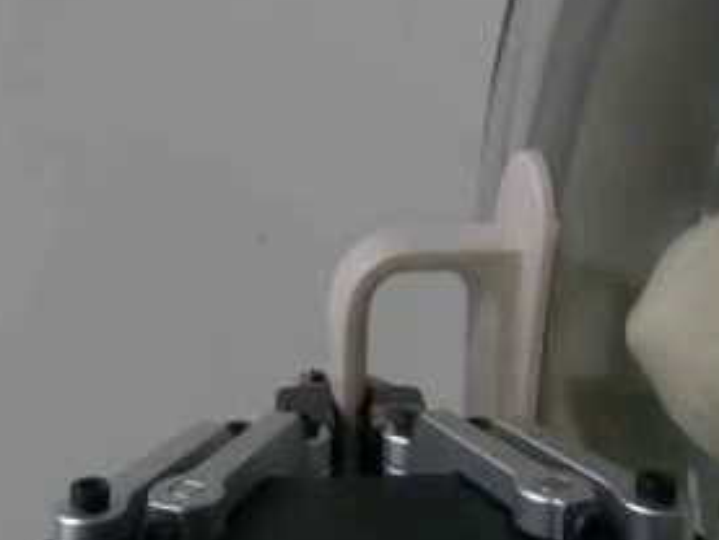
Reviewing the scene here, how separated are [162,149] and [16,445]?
219mm

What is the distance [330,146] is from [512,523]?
15.02 inches

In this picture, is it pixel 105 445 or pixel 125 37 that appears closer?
pixel 125 37

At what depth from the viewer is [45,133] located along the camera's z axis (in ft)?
1.652

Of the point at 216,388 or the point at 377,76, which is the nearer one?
the point at 377,76

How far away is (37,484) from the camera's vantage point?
56.4 centimetres

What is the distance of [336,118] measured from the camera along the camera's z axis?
0.521 m

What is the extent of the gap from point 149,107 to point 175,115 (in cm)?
1.6

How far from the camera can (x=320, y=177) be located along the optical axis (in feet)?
1.739

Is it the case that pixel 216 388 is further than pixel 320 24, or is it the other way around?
pixel 216 388

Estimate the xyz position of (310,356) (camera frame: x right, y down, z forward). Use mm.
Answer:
(-33, 55, 560)

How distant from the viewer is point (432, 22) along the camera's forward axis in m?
0.512

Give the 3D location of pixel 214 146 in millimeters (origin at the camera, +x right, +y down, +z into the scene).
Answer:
(-90, -76, 518)

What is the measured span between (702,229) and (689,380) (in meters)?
0.047

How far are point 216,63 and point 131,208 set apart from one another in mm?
105

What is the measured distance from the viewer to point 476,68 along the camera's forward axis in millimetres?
523

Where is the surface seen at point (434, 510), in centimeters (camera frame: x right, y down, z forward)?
(1.4, 4.6, 17.1)

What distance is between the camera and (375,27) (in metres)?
0.510

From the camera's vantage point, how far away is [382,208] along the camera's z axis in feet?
1.770

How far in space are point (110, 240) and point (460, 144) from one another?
227 millimetres

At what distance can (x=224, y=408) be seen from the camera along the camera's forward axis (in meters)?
0.563
